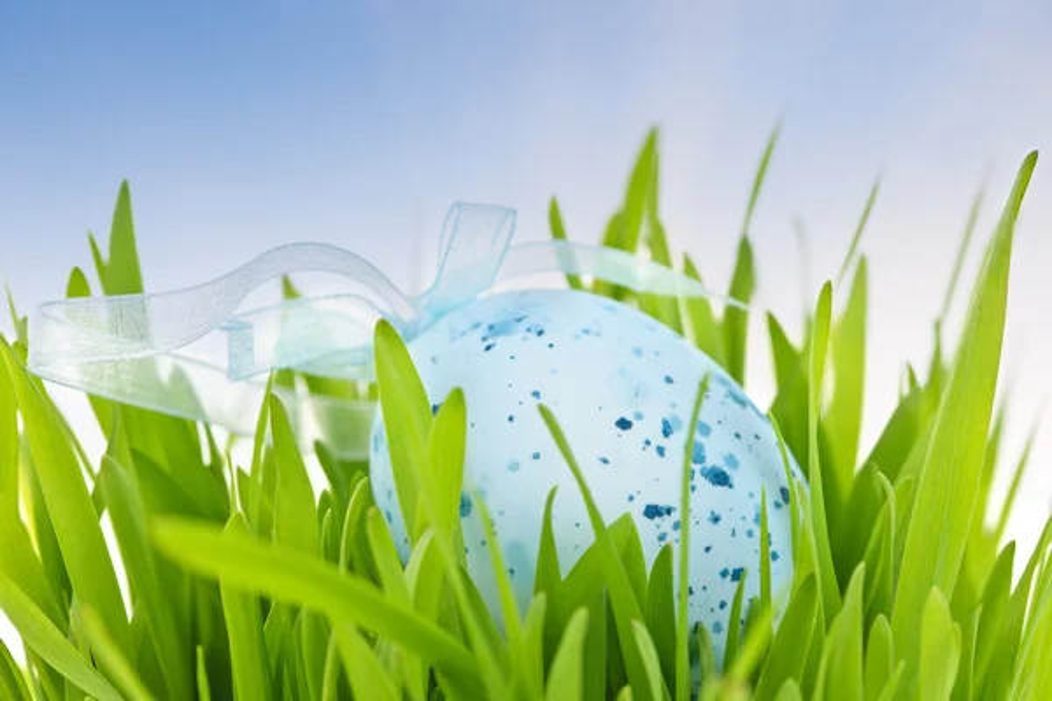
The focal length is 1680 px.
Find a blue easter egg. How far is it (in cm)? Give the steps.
Position in the image: (609, 442)
Edges: (409, 347), (791, 544)
Span in the image = √((791 - 409)² + (544 - 347)²) = 430 px
Real span ≈ 5.6 cm
Depth = focal length × real span / span in the image = 1680 × 5.6 / 430 = 21.9 cm
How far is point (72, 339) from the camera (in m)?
0.230
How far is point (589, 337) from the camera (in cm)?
22.8
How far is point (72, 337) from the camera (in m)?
0.230
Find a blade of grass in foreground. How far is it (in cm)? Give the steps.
Position in the image: (954, 447)
Edges: (902, 684), (1033, 153)
Span in the image = √((1033 - 902)² + (684 - 153)²) = 547 px
Real span ≈ 6.4 cm
Depth = focal length × real span / span in the image = 1680 × 6.4 / 547 = 19.7 cm
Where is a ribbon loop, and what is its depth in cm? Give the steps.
Position in the image: (304, 325)
Edges: (35, 372), (740, 304)
Span in the image = √((740 - 35)² + (372 - 304)²) = 708 px
Real span ≈ 10.5 cm
Depth = focal length × real span / span in the image = 1680 × 10.5 / 708 = 24.9 cm
